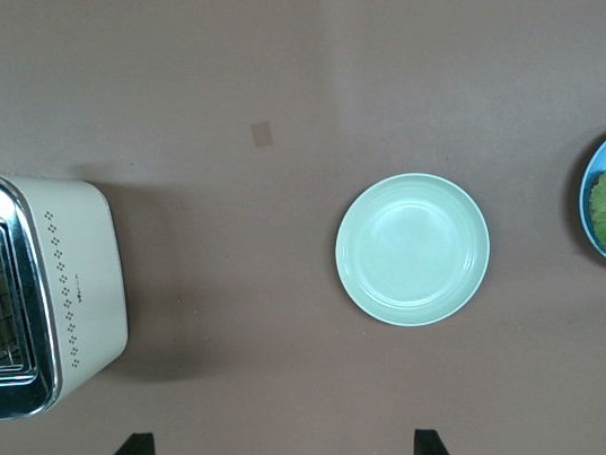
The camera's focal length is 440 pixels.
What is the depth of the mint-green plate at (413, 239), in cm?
57.1
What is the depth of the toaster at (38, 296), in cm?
45.1
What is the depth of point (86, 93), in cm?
55.9
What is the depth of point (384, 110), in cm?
55.8
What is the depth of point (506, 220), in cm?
57.9
